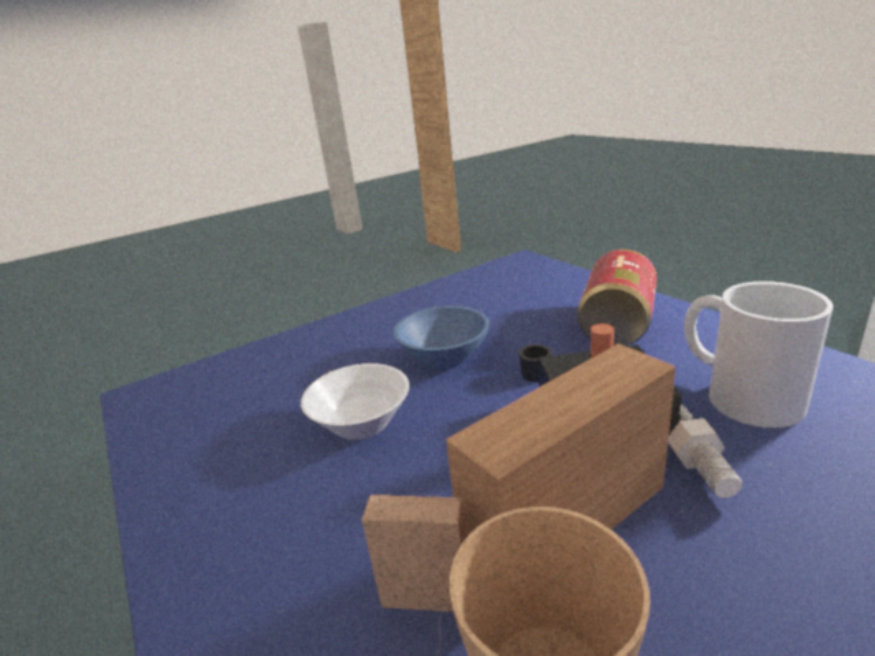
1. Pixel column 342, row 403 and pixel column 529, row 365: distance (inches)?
7.3 inches
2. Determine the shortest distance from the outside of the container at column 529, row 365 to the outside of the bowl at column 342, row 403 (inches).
4.5 inches
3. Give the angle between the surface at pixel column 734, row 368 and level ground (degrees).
90°
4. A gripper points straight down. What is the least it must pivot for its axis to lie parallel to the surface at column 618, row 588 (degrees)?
7°
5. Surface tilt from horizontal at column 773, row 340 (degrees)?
90°
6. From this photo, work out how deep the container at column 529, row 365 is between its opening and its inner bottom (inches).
0.9 inches
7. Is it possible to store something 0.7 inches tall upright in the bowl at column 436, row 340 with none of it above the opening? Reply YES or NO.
YES
